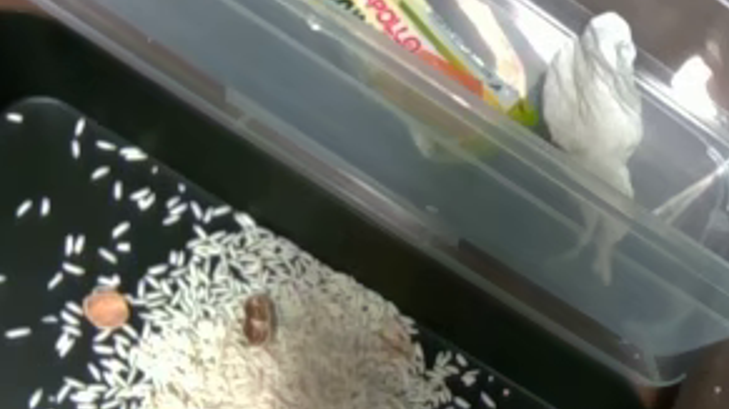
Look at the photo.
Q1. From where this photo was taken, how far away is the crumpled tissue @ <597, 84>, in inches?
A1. 12.6 inches.

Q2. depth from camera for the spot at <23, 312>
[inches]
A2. 11.7 inches.

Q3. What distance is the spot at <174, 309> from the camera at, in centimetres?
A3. 30.2 centimetres.

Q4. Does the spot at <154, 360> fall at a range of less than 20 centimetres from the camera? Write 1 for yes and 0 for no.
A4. 0

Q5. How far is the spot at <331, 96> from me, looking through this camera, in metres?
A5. 0.290 metres.

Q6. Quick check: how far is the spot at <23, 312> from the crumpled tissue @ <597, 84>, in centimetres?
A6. 22.1 centimetres.

